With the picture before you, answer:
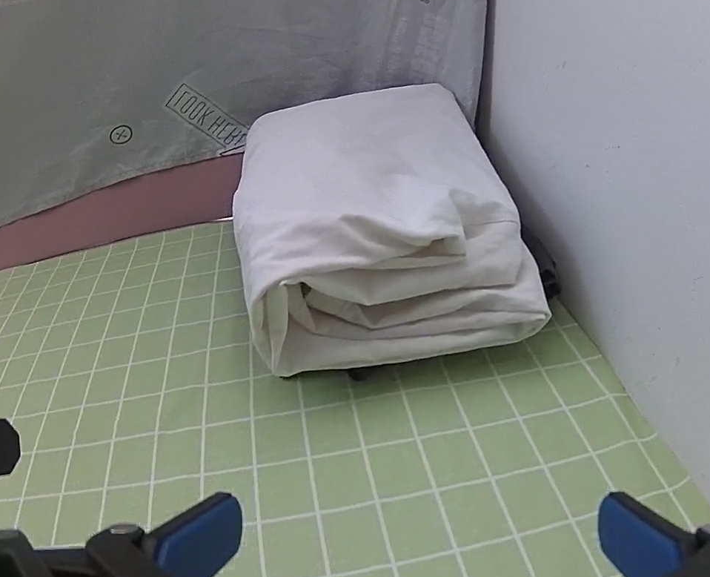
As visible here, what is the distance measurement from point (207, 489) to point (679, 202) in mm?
354

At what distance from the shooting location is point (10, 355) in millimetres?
505

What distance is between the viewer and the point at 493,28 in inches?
21.70

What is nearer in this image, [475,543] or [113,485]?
[475,543]

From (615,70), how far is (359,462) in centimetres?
32.7

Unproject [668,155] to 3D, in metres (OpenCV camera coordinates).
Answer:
(0.190, -0.089, 0.298)

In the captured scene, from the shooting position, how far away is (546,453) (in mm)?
342

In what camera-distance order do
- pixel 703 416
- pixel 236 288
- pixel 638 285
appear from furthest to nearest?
pixel 236 288
pixel 638 285
pixel 703 416

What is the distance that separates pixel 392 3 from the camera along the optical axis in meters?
0.582

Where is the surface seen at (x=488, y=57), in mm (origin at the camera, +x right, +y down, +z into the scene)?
(142, -265, 575)

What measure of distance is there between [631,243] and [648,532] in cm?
31.3

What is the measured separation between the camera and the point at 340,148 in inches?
19.36

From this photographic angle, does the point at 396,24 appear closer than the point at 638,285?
No

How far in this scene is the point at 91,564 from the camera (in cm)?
7.3

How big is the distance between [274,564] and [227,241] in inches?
17.50

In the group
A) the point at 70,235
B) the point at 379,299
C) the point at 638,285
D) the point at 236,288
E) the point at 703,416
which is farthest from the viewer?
the point at 70,235

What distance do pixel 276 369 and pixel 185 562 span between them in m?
0.331

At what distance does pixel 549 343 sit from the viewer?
1.449 feet

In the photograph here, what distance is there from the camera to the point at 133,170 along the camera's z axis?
0.700 metres

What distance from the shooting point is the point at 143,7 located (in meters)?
0.580

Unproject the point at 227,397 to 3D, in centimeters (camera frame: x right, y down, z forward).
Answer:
(-10.1, 8.3, 42.0)

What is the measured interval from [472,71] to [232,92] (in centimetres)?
30.1

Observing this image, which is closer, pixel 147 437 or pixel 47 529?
pixel 47 529
